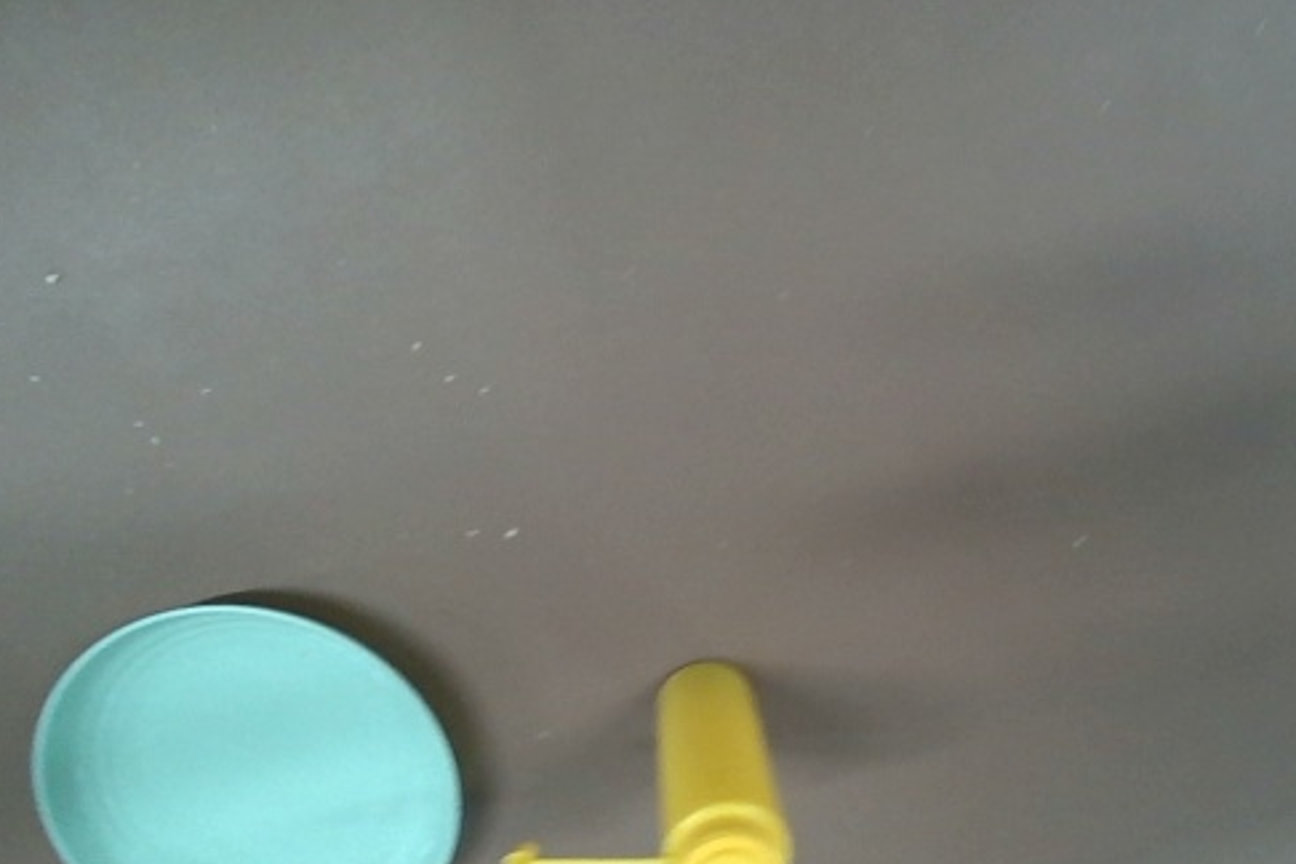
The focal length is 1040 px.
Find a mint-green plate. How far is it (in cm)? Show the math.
Position in the image: (233, 758)
Endpoints: (43, 820), (443, 738)
Span in pixels = √((443 − 43)² + (820 − 738)²) = 408 px
Physical span ≈ 19.9 cm
Depth = focal length × physical span ÷ span in pixels = 1040 × 19.9 ÷ 408 = 50.7 cm
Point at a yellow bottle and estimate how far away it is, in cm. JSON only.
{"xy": [726, 857], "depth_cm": 37.8}
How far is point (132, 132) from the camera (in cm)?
42.9
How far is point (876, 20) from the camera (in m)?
0.430
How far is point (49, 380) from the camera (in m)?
0.459
